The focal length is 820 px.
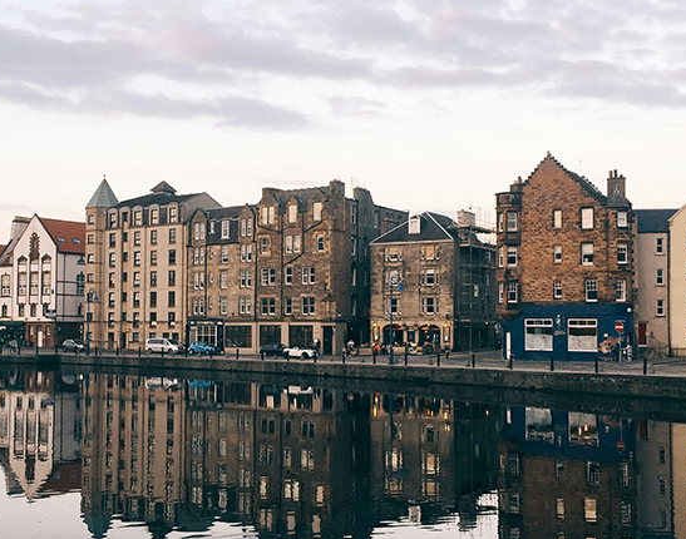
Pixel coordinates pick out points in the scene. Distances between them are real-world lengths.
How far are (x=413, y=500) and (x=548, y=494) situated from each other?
4.01 m

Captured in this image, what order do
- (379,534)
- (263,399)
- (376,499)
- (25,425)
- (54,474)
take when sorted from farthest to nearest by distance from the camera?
(263,399) → (25,425) → (54,474) → (376,499) → (379,534)

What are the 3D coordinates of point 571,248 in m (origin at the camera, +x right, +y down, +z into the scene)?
(18.77, -1.68, 68.39)

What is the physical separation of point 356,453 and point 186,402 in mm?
19661

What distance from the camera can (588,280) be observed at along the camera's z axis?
6772 cm

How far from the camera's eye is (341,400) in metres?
50.0

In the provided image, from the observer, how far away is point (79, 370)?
78.2 meters

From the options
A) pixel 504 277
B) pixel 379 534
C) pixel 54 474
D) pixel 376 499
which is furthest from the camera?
pixel 504 277

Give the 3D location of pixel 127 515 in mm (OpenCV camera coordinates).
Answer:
(-5742, 6562, 21577)

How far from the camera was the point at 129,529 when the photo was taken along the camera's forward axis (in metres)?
20.1

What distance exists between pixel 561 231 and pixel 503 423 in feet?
109

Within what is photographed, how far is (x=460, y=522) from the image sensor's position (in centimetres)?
2095

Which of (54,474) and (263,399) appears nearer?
(54,474)

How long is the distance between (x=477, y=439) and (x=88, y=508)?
17.2 metres

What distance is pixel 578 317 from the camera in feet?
220

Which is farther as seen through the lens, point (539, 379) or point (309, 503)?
point (539, 379)

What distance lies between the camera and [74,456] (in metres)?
31.4

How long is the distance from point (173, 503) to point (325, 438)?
497 inches

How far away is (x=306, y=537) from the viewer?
1938cm

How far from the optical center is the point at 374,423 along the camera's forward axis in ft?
130

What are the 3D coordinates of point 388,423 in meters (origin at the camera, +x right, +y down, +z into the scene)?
(2.17, 7.39, 39.43)

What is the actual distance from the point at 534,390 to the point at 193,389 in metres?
23.3

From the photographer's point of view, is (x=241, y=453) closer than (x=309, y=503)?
No
